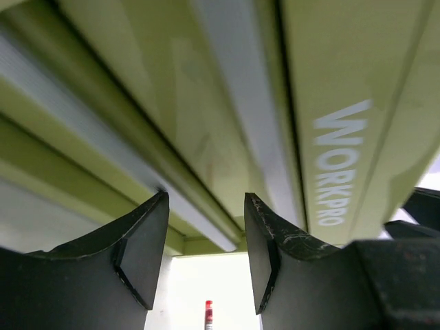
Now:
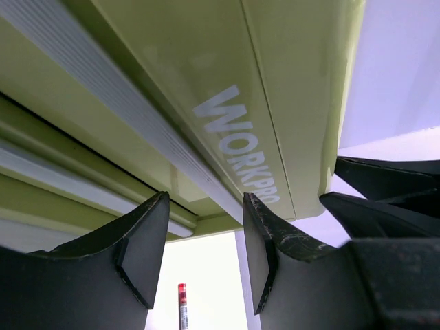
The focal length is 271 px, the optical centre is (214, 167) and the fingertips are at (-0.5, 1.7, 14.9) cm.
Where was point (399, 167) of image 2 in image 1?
out of view
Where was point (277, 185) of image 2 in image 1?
[348, 207]
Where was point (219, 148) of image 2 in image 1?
[314, 162]
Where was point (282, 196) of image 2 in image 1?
[346, 219]
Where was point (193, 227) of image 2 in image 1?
[238, 242]
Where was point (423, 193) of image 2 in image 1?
out of view
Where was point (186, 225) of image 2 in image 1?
[232, 240]
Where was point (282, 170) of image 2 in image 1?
[360, 191]
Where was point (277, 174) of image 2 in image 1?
[354, 195]
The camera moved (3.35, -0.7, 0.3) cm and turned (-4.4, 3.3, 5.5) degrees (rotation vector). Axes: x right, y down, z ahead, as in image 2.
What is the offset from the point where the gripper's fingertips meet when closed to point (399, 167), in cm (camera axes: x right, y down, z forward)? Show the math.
Same point in image 1: out of view, so can't triangulate
Estimated depth ≈ 20.1 cm
Right of the camera ≈ 13.9 cm
Down from the camera ≈ 0.0 cm
Offset = (right, down, depth) - fingertips = (13.9, 0.0, 20.1) - (-0.5, 1.7, 14.9) = (14.4, -1.7, 5.2) cm
Between the fingers? no
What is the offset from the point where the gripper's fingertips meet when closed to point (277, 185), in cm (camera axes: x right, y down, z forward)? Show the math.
Same point in image 1: (348, 207)
Lens distortion: small
Corrected for the turn = (348, 207) rotated by (4.4, -3.3, -5.5) degrees = (330, 173)
Disparity in x = 330 - 277 = 53 px
Pixels from centre = 330 - 214 = 116 px
Depth = (focal length * move right - pixels from centre * move ahead) / disparity = (271 * 3.35 - 116 * 0.3) / 53 = (907.85 - 34.8) / 53 = 873.05 / 53 = 16.5 cm
Right of the camera = (x - centre x) * depth / focal length = (277 - 214) * 16.5 / 271 = 3.8 cm
Down from the camera = (y - centre y) * depth / focal length = (185 - 167) * 16.5 / 271 = 1.1 cm
Offset = (right, down, depth) - fingertips = (3.8, 1.1, 16.5) - (-0.5, 1.7, 14.9) = (4.3, -0.6, 1.6) cm
Between the fingers? maybe
